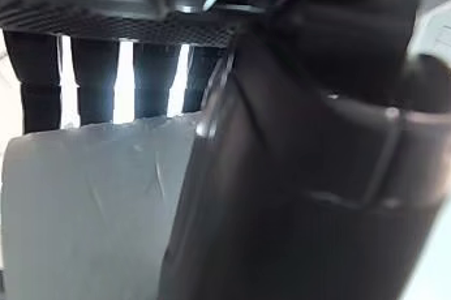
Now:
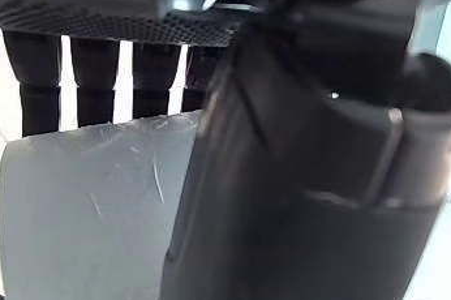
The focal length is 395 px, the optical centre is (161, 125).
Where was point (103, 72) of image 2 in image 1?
on the gripper
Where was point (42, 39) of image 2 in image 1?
on the gripper
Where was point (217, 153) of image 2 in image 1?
on the gripper
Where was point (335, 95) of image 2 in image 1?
on the gripper
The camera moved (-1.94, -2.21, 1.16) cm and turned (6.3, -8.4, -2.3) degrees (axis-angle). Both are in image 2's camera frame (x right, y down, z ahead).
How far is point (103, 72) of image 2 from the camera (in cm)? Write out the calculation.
In image 1: it moves with the camera, so can't triangulate
Depth ≈ 13.7 cm
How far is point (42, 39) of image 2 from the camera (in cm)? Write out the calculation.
In image 1: it moves with the camera, so can't triangulate
Depth ≈ 11.9 cm
